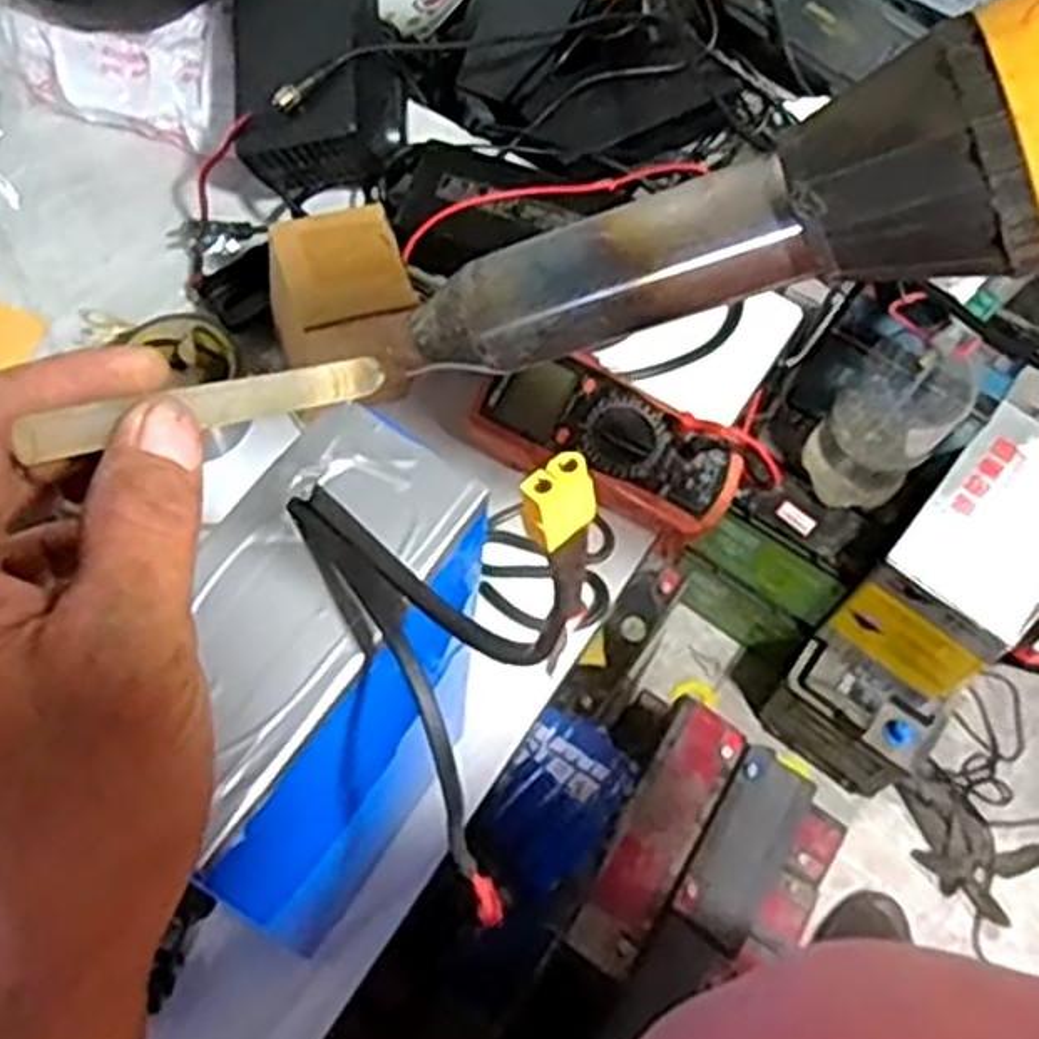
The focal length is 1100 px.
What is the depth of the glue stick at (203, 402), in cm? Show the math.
Edge pixels: (12, 447), (382, 368)
Actual size ~ 9.9 cm
Size in pixels = sqrt((382 - 12)**2 + (447 - 368)**2) = 378 px
Distance from the camera = focal length * actual size / size in pixels = 1100 * 9.9 / 378 = 28.8 cm
